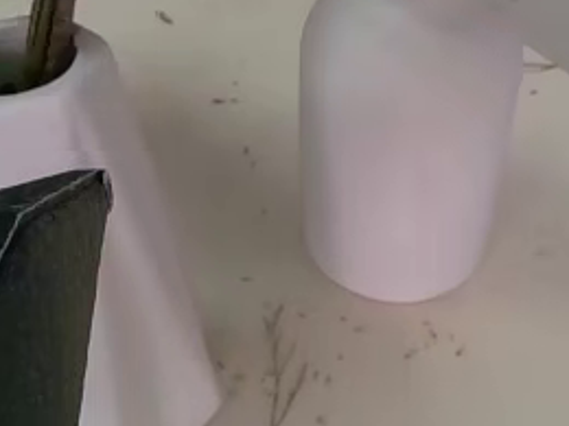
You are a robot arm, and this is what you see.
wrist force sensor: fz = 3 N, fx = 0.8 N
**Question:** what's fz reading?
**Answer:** 3 N

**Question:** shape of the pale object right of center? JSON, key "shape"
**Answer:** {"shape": "roughly cylindrical with a rounded bottom edge"}

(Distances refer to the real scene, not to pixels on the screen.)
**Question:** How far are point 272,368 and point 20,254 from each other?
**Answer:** 24.9 centimetres.

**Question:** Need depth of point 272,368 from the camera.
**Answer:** 31.9 centimetres.

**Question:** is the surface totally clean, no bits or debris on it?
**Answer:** No, there are small bits scattered on it.

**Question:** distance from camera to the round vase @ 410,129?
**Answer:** 27.7 centimetres.

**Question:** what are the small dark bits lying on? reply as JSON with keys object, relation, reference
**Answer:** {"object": "small dark bits", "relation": "on", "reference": "pale surface"}

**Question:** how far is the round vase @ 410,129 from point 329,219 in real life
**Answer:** 5.7 centimetres.

